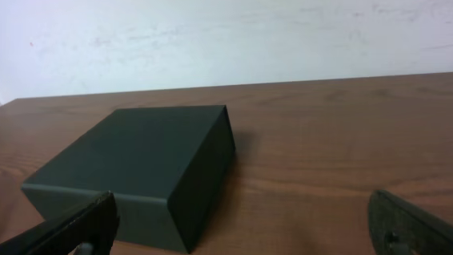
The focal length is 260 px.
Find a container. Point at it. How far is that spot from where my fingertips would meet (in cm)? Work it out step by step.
Where the fingertips would meet: at (238, 210), depth ≈ 9.5 cm
Container: at (137, 160), depth ≈ 29.3 cm
Forward = object depth − fingertip depth = 29.3 − 9.5 = 19.8 cm
Right of the fingertips ≈ -11.4 cm
Down from the fingertips ≈ 1.7 cm
Straight-line distance = √(forward² + right² + down²) = √(19.8² + (-11.4)² + 1.7²) = 22.9 cm
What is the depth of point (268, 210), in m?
0.30
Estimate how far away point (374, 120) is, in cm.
41.5
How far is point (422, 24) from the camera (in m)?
0.50
